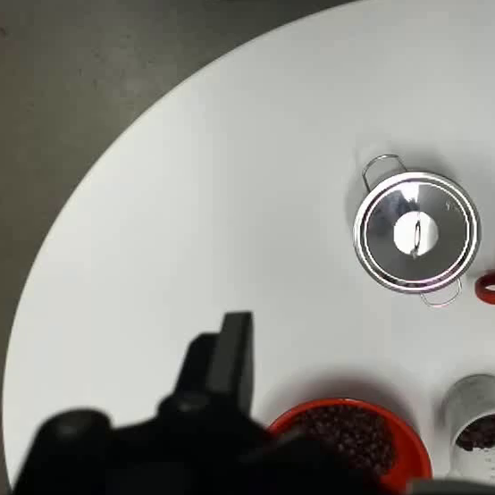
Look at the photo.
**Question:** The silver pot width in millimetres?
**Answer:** 102

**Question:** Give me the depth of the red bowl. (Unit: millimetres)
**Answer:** 632

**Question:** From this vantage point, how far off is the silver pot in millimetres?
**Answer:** 523

